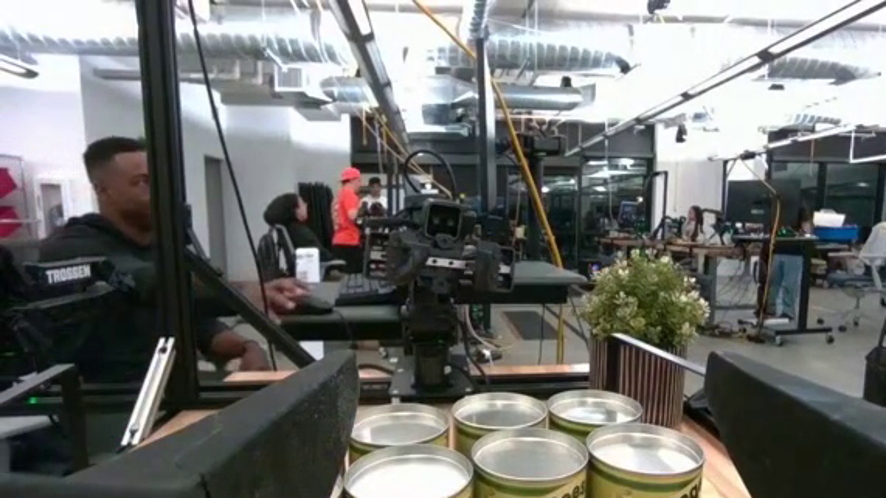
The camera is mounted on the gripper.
The gripper needs to line up with the tan-sided can near <646, 458>; what side-to-side move does that take (metres)?
right 0.079

wrist cam says up or down from the gripper's centerline for the tan-sided can near <646, 458>?
down

What is the remaining forward travel for the fingers to reach the tan-sided can near <646, 458> (metres)? Leave out the unit.
0.142

